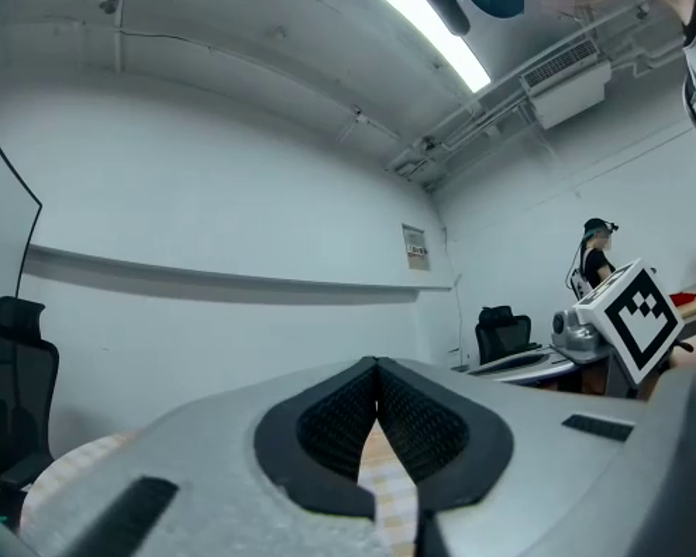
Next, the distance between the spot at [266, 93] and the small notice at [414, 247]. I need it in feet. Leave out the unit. 6.9
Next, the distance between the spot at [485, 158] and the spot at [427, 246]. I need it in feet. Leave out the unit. 4.6
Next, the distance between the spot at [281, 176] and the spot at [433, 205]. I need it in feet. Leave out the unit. 6.9
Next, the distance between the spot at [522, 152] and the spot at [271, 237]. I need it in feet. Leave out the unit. 9.2
